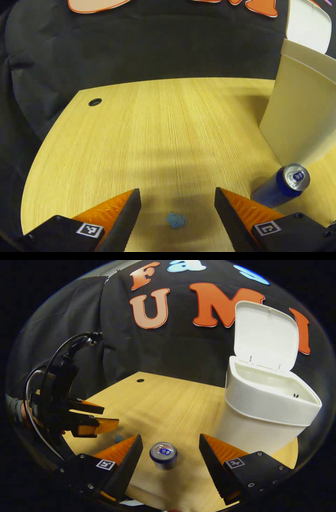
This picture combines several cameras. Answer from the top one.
Which has the larger distance to the camera, the small blue scrap at [176, 220] or the table at [156, 134]?
The table
dist the small blue scrap at [176, 220] to the spot at pixel [53, 113]?
Roughly 63.0cm
How far into the scene is the spot at pixel [263, 45], counting from the camera?
Roughly 43.2cm
The spot at pixel [109, 34] is it farther from camera than the spot at pixel [232, 234]?
Yes
